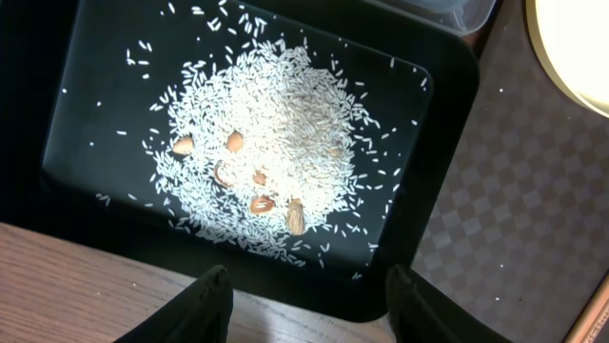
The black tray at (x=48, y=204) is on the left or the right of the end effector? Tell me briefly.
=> I'm going with left.
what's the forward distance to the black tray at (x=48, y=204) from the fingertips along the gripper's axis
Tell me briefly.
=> 10.9 cm along the approach axis.
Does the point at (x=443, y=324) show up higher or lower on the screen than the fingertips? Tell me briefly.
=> The point at (x=443, y=324) is lower in the image.
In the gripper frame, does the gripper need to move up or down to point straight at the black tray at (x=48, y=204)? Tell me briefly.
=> It's down.
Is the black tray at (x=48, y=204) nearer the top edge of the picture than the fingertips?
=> Yes.
